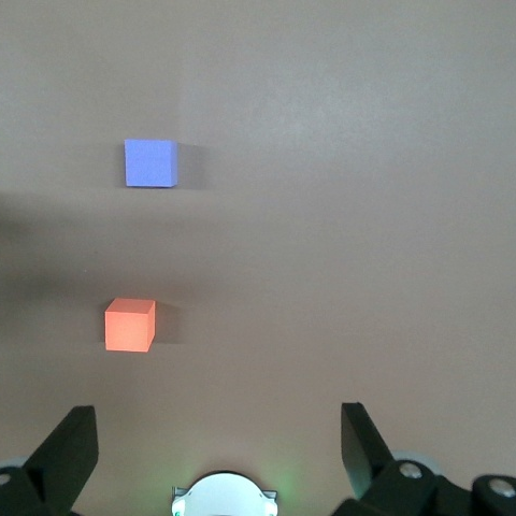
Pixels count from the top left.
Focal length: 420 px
The depth of the blue block at pixel x=149, y=158 is 54.5 cm.
With respect to the gripper tips, the lateral displacement of the blue block at pixel x=149, y=158 is 11.2 cm left.
